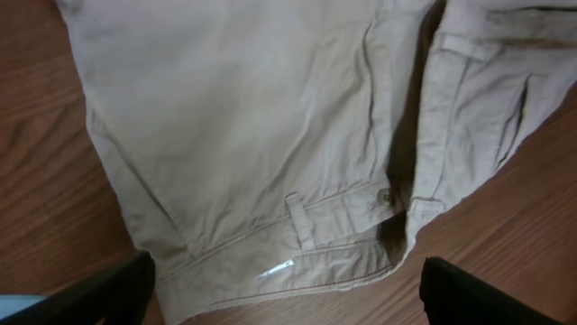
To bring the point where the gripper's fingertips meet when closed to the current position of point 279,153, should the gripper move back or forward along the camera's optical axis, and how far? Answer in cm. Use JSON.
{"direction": "forward", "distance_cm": 16.7}

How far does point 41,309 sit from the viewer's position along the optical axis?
0.190 ft

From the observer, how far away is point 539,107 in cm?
31.6

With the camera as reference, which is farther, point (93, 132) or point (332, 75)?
point (332, 75)

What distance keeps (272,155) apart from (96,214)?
0.491 feet

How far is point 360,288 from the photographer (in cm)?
30.2

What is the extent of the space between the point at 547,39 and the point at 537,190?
0.17m

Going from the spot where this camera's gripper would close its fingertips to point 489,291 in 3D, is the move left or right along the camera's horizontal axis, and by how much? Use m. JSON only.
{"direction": "right", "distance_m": 0.048}

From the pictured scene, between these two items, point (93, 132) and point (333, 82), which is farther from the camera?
point (333, 82)

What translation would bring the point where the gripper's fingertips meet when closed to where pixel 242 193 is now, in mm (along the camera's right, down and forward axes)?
(-41, -7, 163)

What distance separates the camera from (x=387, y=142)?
0.939ft

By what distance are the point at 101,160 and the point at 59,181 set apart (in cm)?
3.4

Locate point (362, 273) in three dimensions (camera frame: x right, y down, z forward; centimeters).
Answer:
(7.4, 11.2, 29.9)

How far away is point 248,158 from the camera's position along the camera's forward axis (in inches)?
10.06

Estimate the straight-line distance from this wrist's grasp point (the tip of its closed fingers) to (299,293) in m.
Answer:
0.21

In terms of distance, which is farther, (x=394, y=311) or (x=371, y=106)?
(x=394, y=311)

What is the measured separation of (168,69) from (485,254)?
0.39 m

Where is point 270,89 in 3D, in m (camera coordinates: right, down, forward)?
(-0.017, -0.064, 0.253)

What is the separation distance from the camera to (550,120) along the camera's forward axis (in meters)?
0.34

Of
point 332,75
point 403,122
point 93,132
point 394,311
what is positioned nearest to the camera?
point 93,132

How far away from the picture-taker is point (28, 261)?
0.736ft

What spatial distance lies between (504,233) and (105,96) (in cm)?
43.3

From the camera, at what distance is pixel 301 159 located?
0.27 m

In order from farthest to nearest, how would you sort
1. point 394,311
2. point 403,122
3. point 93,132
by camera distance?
point 394,311 → point 403,122 → point 93,132

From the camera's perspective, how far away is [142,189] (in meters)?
0.24

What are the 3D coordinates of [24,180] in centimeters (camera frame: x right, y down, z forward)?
(-19.9, 1.2, 21.7)

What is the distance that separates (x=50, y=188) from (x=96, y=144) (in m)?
0.05
